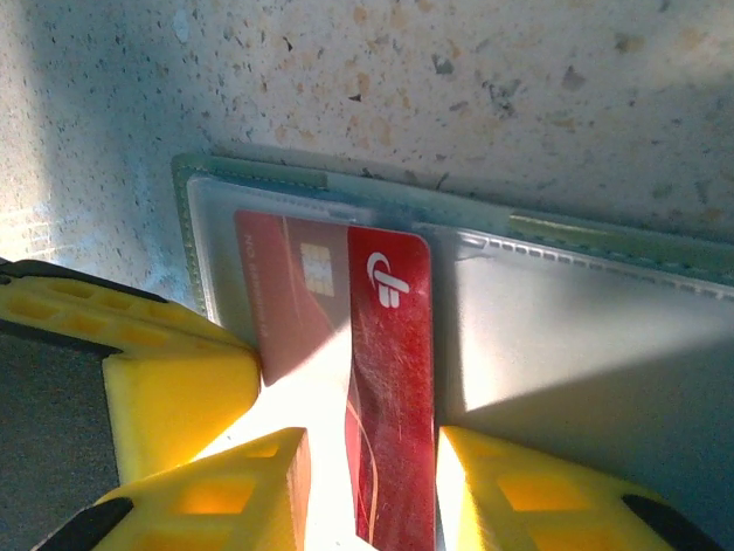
How much extra distance from the camera does the spot at pixel column 28, row 176 have compared with the spot at pixel column 503, row 373, in meters?
Answer: 0.185 meters.
Checking: how far is the half-out red credit card seen at column 388, row 333 from the spot at pixel column 193, row 19, in meters?
Answer: 0.094 meters.
What's the distance from my viewpoint to the half-out red credit card seen at column 388, row 333, in meters?
Answer: 0.089 meters.
the spot at pixel column 582, row 391 further from lens than the spot at pixel column 338, row 332
Answer: No.
I want to know how far the spot at pixel column 459, row 315 is from the spot at pixel column 338, row 116. Answer in meters.
Answer: 0.047 meters.
Which is the far one, the spot at pixel column 338, row 116 or the spot at pixel column 193, row 19?
Answer: The spot at pixel column 193, row 19.
distance camera the spot at pixel column 459, row 315
Answer in meters.
Answer: 0.080 meters.
Work out how far the spot at pixel column 28, row 176 is from the spot at pixel column 582, row 391. Answer in meters.
Answer: 0.310 meters.
